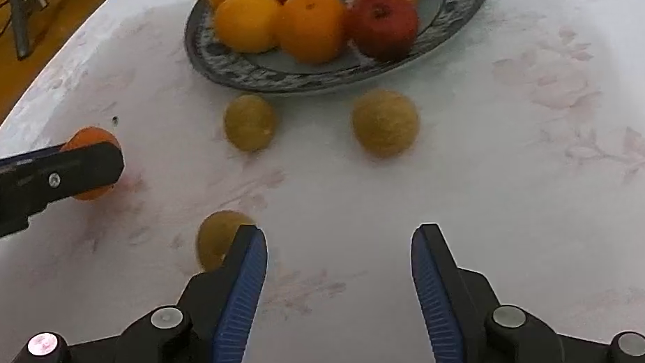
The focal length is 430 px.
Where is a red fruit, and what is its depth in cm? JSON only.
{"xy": [381, 20], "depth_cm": 17.1}
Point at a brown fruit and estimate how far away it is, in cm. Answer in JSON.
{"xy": [384, 118], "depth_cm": 15.3}
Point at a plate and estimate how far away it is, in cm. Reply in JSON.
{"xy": [446, 8], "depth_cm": 20.7}
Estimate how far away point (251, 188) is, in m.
0.173
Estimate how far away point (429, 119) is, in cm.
17.4
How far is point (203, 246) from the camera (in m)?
0.137
